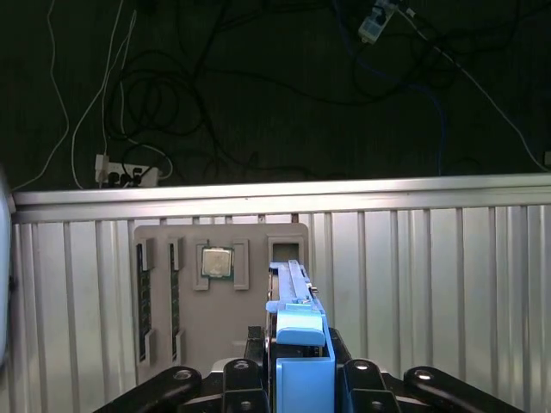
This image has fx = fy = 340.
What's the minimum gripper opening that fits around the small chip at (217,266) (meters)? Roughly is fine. 0.03
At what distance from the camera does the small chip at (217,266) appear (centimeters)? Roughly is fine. 39
